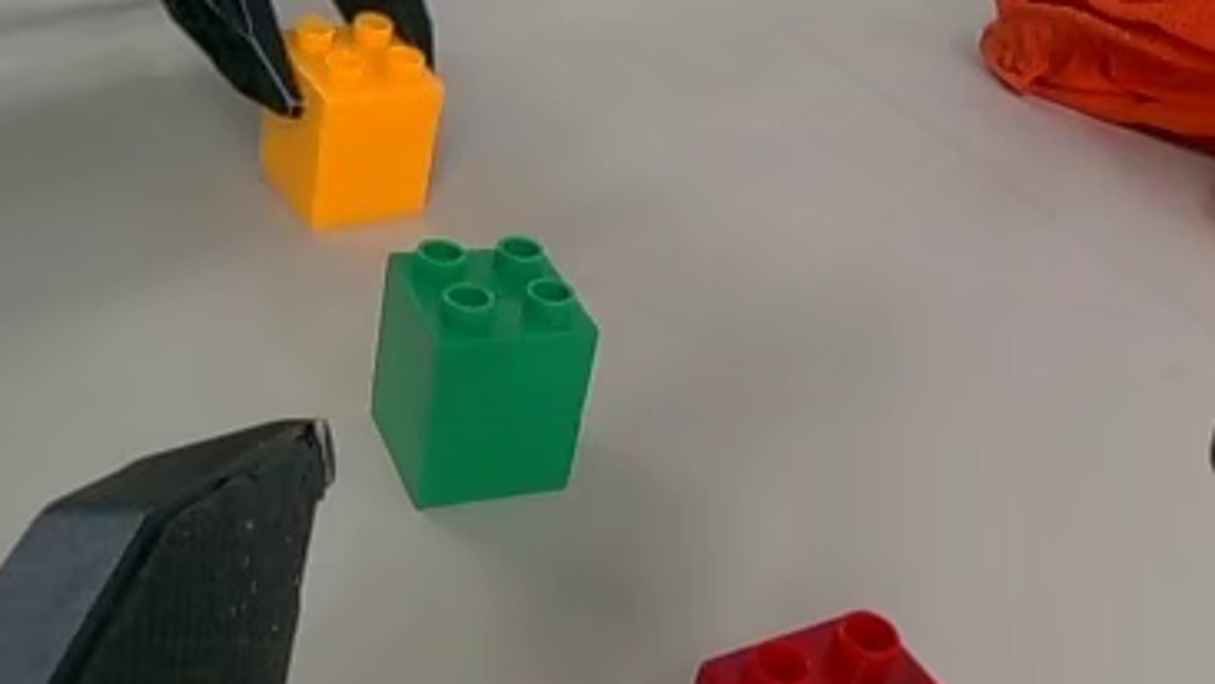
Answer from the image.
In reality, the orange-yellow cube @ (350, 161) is 3 cm wide.
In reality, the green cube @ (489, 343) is 4 cm wide.
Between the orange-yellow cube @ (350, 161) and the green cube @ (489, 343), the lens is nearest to the green cube.
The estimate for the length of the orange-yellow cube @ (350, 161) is 5 cm.
